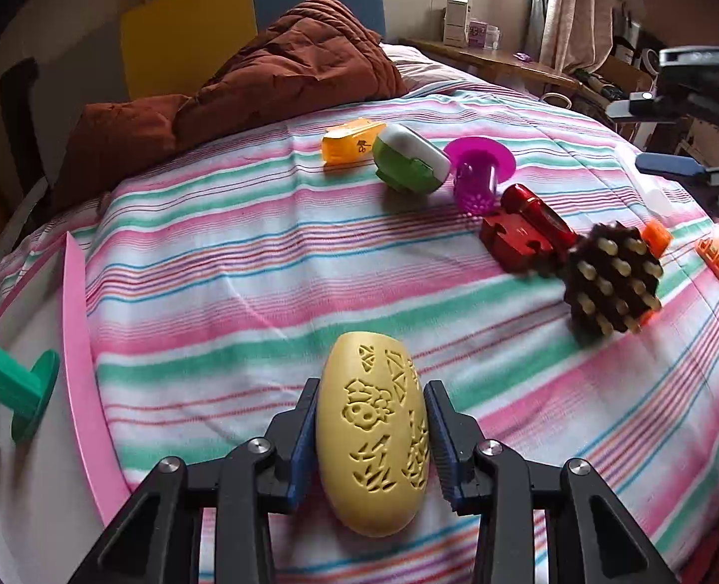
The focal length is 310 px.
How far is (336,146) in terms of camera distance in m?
0.23

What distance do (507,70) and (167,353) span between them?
0.99m

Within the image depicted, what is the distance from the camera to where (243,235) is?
0.626 ft

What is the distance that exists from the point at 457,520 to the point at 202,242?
0.693ft

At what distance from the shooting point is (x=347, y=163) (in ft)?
0.81

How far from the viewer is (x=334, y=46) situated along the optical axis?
0.33 m

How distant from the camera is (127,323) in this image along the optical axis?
143 mm

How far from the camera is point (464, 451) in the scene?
75 mm

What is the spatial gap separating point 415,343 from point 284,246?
0.10 meters

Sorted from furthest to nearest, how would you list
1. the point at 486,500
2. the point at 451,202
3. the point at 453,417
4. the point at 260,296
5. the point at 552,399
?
the point at 451,202, the point at 260,296, the point at 552,399, the point at 453,417, the point at 486,500

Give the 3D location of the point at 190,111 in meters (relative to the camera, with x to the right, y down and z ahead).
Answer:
(-0.190, -0.203, 0.260)

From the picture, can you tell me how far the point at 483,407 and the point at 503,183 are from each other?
0.20m

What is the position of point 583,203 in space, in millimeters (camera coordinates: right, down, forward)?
(211, -88, 225)

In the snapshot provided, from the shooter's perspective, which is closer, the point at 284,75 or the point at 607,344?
the point at 607,344

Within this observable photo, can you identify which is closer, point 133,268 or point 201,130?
point 133,268

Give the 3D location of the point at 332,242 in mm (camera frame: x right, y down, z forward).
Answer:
(-16, -30, 184)

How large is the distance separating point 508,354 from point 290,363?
0.10 metres

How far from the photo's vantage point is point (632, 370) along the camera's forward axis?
0.12m

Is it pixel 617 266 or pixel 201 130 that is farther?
pixel 201 130

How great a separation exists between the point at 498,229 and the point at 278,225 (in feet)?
0.47

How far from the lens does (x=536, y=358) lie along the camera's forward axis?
13.2cm

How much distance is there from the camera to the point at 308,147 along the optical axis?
0.27m

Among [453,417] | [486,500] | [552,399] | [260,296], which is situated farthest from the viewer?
[260,296]
